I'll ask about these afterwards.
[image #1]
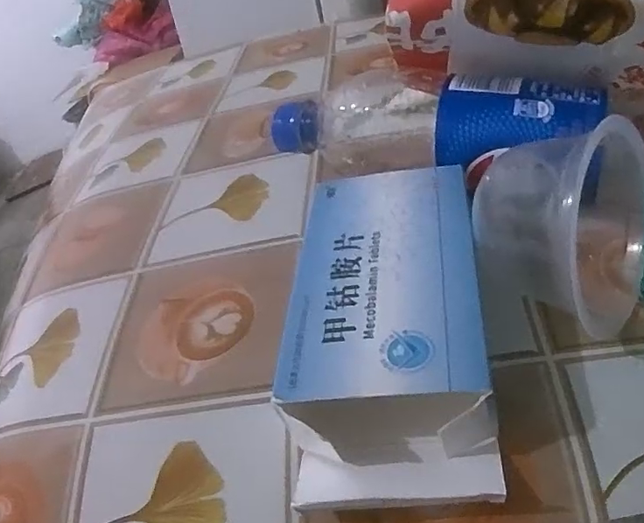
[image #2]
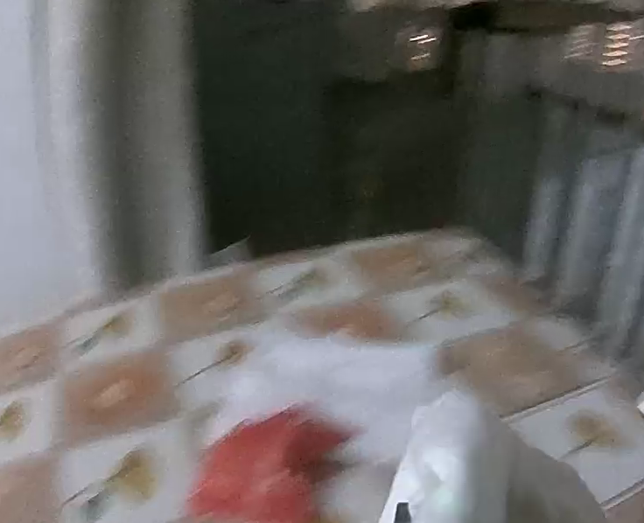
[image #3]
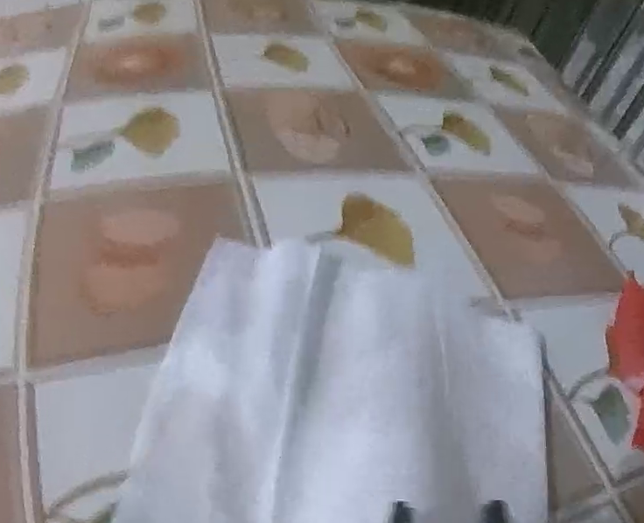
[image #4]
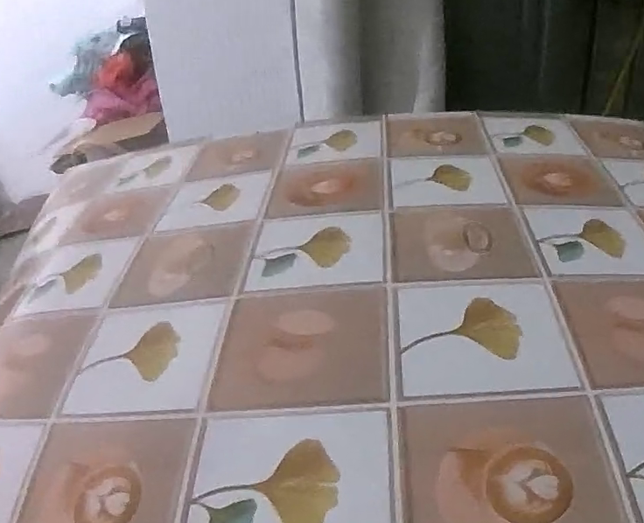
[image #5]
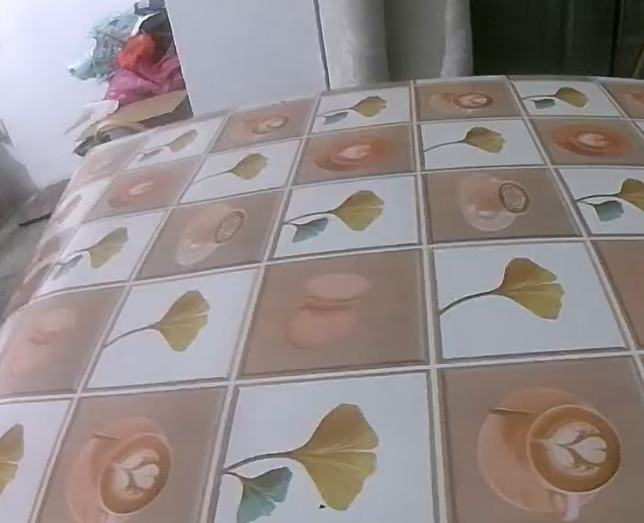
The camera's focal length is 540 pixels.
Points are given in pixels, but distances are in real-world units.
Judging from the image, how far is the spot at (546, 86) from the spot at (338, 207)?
about 292 mm
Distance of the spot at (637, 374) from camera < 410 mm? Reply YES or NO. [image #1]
YES
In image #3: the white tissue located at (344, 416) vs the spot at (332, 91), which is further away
the spot at (332, 91)
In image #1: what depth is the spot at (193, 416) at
about 212 mm
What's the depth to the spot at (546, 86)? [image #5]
about 510 mm
